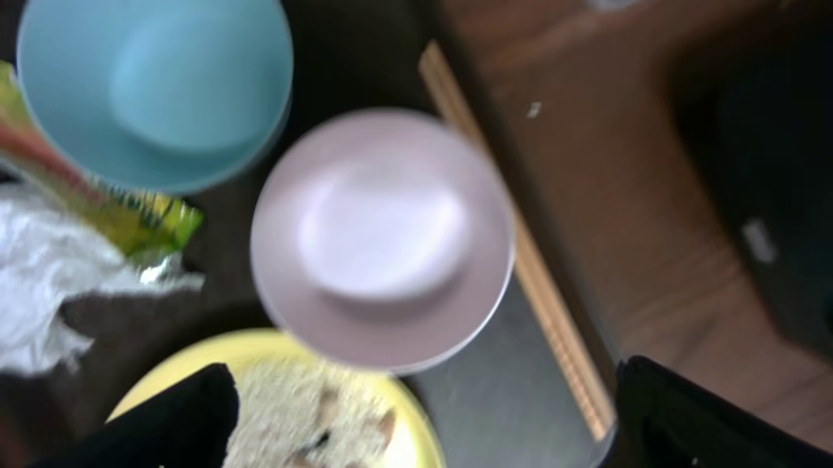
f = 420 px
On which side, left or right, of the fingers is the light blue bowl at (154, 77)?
Hmm, left.
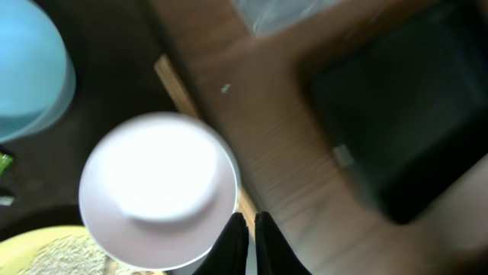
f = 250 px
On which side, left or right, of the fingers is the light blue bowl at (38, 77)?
Hmm, left.
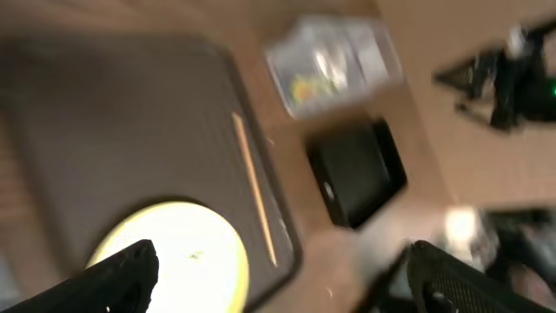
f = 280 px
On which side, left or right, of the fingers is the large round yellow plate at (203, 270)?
Hmm, left.
